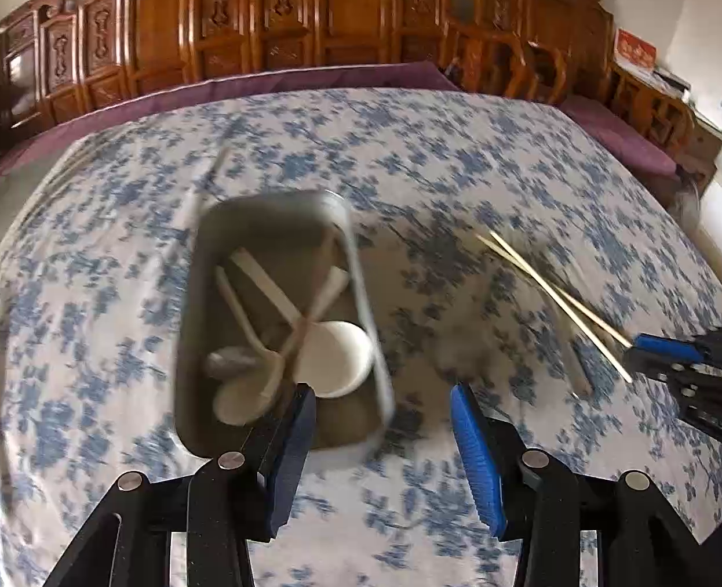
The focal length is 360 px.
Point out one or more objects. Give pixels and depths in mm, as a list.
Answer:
- metal tray (191, 314): 223 mm

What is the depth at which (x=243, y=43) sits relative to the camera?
3.171 ft

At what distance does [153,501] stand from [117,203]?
437 millimetres

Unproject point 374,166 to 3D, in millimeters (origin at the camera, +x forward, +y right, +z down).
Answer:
(418, 15, -156)

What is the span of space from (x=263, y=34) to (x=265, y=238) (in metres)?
1.095

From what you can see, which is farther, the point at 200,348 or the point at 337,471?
the point at 200,348

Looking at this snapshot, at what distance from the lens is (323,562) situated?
16.6 cm

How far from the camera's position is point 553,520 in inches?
2.07

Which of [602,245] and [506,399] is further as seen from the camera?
[602,245]

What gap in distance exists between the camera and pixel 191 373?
0.658ft

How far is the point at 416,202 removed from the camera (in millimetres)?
374

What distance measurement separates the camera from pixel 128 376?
0.233 meters

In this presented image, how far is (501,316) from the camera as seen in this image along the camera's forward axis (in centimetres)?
28.3

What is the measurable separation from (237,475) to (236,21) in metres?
1.352

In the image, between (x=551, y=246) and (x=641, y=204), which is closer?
(x=551, y=246)

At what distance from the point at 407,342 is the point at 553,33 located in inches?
60.50

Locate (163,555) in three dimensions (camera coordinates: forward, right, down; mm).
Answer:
(55, -46, 58)

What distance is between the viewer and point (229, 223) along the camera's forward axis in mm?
289
